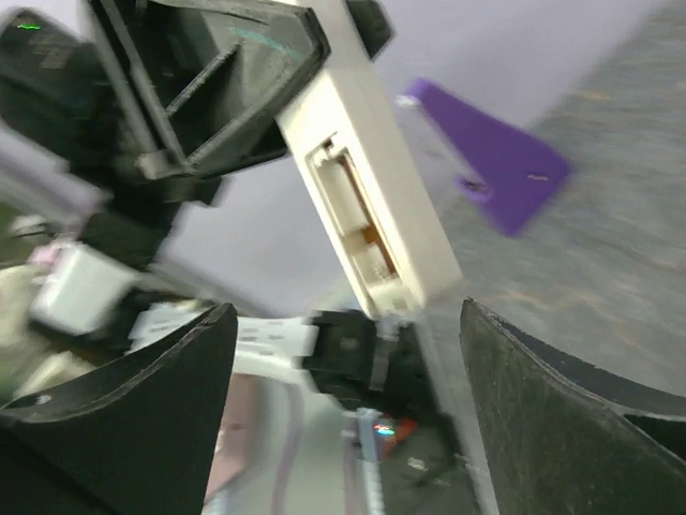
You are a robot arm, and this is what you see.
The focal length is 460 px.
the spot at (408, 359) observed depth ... 21.7 inches
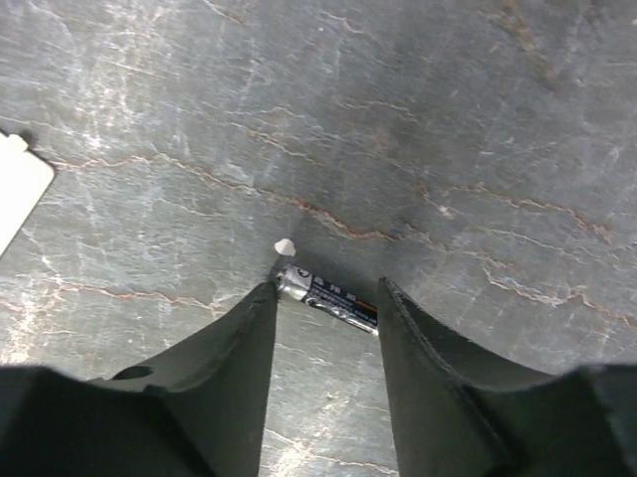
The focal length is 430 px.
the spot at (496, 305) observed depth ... 6.3 inches
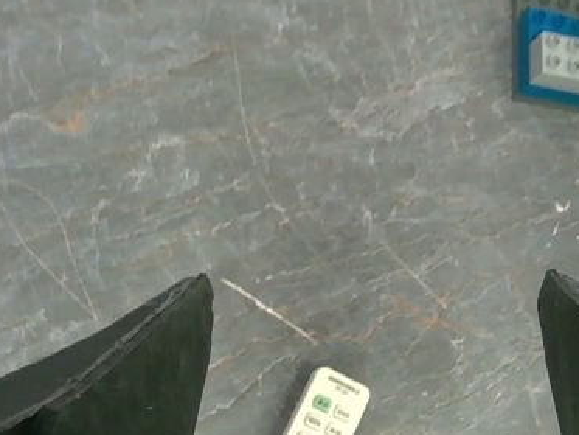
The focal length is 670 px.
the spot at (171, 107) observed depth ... 17.5 inches
